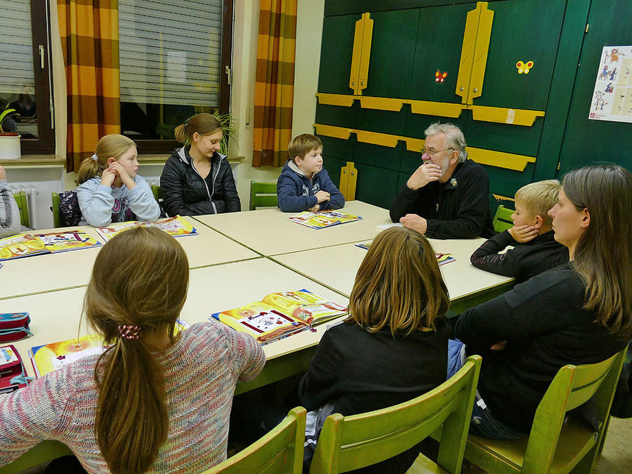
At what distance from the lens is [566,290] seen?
1247mm

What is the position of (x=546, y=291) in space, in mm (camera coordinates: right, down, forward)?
(598, 140, 1268)

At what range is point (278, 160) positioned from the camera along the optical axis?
458cm

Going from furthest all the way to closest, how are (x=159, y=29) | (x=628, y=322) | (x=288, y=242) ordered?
(x=159, y=29) > (x=288, y=242) > (x=628, y=322)

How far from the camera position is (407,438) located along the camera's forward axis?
1031mm

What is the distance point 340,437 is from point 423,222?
5.87 feet

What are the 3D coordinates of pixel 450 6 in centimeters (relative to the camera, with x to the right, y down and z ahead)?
(99, -170, 360)

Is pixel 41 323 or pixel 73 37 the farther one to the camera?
pixel 73 37

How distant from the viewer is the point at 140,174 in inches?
155

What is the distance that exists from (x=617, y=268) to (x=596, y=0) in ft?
7.68

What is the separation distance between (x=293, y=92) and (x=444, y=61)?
4.83 feet

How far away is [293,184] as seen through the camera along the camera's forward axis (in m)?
2.97

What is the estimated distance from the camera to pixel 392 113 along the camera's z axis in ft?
13.4

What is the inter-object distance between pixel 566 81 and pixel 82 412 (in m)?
3.23

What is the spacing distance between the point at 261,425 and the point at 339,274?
721 millimetres

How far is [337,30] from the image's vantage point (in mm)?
4500

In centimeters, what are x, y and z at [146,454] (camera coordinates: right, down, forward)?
(-30, 38, 86)

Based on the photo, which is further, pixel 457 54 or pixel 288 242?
pixel 457 54

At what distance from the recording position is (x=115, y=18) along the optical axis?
3508mm

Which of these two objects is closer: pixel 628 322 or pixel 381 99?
pixel 628 322

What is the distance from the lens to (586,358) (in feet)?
4.27

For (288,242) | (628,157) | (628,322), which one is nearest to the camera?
(628,322)

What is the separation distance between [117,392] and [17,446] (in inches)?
8.2
